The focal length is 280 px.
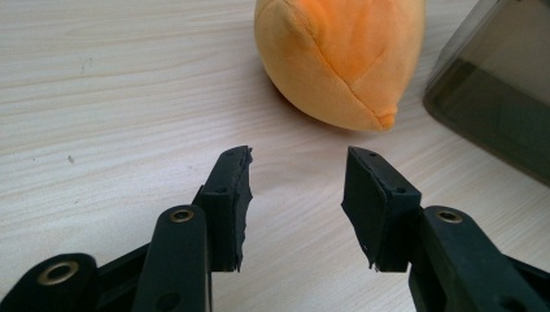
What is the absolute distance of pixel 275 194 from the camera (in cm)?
18.6

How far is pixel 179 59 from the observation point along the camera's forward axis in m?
0.232

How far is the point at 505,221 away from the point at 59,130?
32.5cm

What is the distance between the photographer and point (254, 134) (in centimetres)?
20.8

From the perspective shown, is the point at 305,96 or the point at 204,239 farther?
the point at 305,96

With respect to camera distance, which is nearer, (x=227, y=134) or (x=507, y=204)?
(x=227, y=134)

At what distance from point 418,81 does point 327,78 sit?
17.2 cm

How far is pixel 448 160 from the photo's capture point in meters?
0.237

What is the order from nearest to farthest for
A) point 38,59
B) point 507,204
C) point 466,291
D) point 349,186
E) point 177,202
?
point 466,291
point 349,186
point 177,202
point 38,59
point 507,204

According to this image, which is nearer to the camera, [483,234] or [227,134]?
[483,234]

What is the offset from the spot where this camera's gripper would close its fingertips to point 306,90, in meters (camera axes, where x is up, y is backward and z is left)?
(0.048, -0.061, -0.010)

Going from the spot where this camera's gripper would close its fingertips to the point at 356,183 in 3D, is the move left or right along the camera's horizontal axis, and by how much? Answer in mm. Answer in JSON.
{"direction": "right", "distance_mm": 18}

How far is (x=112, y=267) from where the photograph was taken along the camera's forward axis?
2.50 inches

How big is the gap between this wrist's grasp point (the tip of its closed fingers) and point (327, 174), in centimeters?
9.4

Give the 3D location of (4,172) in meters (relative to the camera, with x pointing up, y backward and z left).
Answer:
(-0.009, -0.157, 0.152)

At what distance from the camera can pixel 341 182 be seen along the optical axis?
20.2cm

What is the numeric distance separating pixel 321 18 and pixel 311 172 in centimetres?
10.0

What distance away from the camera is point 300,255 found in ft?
0.553

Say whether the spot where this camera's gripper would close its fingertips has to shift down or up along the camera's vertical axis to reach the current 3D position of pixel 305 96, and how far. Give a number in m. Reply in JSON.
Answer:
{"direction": "up", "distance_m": 0.045}

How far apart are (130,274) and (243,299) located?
0.324 ft

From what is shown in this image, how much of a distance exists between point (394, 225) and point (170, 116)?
6.72 inches

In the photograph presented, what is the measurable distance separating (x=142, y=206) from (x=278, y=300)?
0.310ft

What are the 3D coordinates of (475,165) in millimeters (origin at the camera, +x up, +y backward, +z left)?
(-8, -241, -173)

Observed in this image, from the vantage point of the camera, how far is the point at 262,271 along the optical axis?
159mm

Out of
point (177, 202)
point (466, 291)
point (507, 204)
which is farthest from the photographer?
point (507, 204)

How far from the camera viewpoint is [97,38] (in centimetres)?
22.5

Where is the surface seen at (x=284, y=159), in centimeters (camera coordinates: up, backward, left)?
(-0.2, -20.2, -0.7)
